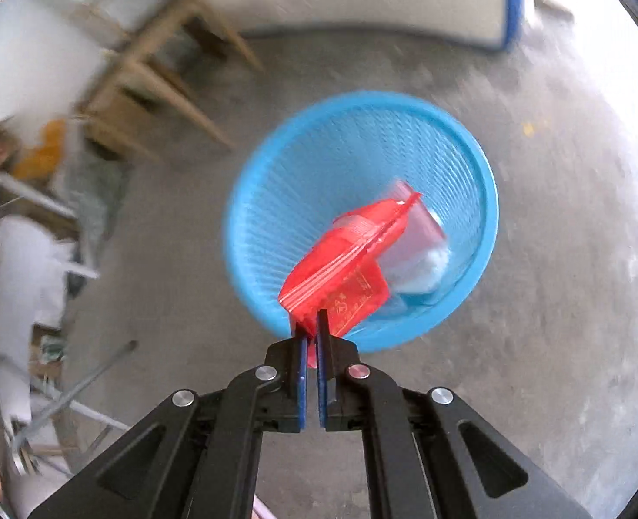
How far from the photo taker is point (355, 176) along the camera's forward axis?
33.9cm

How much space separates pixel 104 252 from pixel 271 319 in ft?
3.681

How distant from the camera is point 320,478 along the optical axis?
354mm

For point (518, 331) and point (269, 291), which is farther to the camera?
point (518, 331)

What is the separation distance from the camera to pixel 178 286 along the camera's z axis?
611 millimetres

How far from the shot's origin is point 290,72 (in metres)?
0.690

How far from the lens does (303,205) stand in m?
0.342

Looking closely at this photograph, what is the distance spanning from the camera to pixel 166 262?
0.661 m

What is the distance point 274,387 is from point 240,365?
464 millimetres

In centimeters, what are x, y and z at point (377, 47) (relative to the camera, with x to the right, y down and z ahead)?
(17.6, -61.2, 58.2)

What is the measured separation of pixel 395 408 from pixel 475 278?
0.153 metres

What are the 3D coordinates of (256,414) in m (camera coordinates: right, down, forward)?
(-0.016, 0.041, 0.061)

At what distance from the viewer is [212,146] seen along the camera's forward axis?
2.373 feet

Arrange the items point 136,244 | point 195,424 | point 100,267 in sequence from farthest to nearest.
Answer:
point 100,267
point 136,244
point 195,424

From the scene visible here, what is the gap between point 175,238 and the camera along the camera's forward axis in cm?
67.1

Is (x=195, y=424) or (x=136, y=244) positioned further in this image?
(x=136, y=244)

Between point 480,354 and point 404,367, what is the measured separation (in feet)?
0.390
